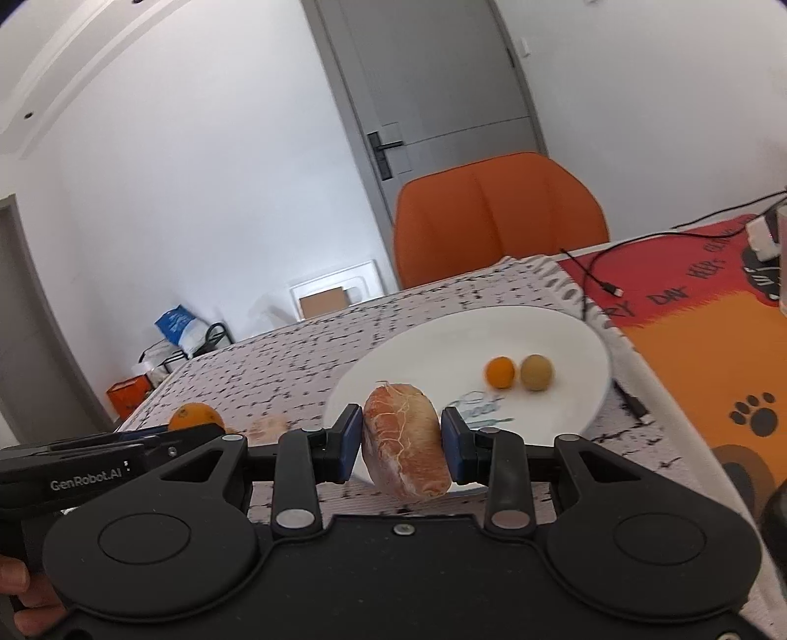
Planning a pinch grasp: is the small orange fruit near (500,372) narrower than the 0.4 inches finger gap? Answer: No
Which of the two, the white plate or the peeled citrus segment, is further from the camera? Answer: The white plate
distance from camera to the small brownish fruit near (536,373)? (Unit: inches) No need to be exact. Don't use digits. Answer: Ten inches
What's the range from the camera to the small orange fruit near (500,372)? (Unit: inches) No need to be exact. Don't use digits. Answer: Ten inches
